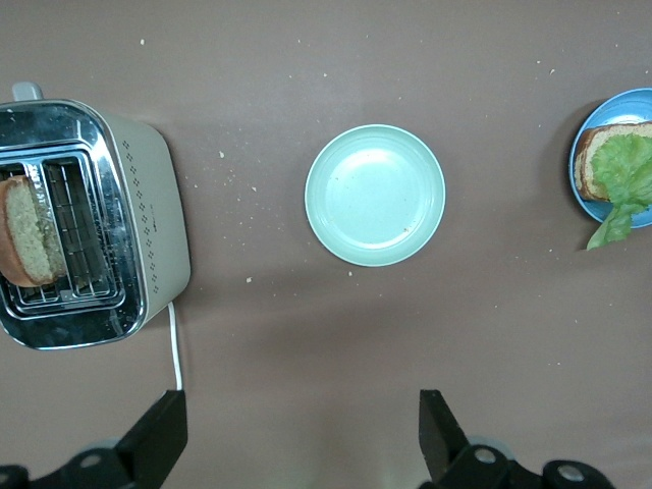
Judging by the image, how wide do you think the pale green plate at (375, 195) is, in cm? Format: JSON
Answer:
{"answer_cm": 20.0}
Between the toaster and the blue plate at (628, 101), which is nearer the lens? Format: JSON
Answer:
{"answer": "toaster"}
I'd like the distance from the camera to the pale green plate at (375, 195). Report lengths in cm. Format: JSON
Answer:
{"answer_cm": 57.0}
